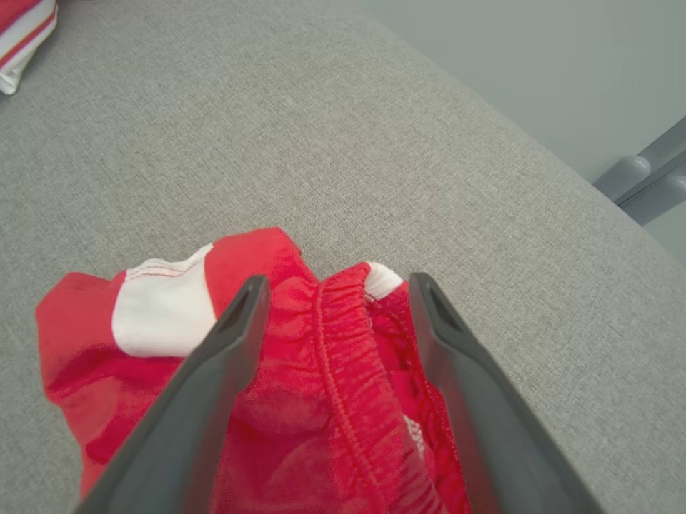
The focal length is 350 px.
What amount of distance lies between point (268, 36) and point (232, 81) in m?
0.056

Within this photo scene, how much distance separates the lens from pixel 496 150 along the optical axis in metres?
0.245

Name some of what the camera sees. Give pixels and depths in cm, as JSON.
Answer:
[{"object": "grey frame posts", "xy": [647, 186], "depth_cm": 47.0}, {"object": "gathered elastic waistband", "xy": [331, 335], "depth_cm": 10.8}]

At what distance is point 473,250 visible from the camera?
201 mm

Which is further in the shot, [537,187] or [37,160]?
[537,187]

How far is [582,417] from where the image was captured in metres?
0.171

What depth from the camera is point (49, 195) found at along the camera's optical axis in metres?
0.176

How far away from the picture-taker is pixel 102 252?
0.168 m

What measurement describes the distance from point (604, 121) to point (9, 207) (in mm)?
601

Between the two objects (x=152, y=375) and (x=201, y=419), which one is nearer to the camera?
(x=201, y=419)

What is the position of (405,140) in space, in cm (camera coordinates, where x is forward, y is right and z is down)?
(23.0, 4.1, -7.6)

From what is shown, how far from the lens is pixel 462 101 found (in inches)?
10.39

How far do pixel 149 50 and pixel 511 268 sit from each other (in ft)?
0.886

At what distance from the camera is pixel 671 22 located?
1.162 ft

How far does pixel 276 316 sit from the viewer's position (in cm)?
11.1

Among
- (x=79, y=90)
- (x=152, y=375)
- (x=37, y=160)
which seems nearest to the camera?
(x=152, y=375)

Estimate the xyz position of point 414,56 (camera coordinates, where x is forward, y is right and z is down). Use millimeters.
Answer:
(279, 57, -159)

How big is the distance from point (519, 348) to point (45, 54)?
34.0cm
